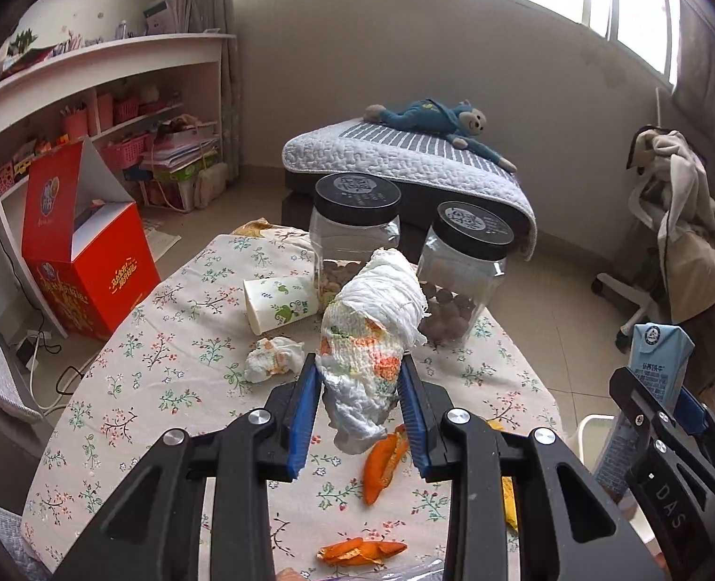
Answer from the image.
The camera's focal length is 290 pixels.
- depth of the surface at (581, 318): 838 millimetres
- range the surface at (213, 286) to the surface at (532, 265): 1135 millimetres
- foreground pick, the surface at (213, 286) vs the surface at (173, 123): the surface at (213, 286)
- the surface at (155, 375) or the surface at (540, 383) in front: the surface at (155, 375)
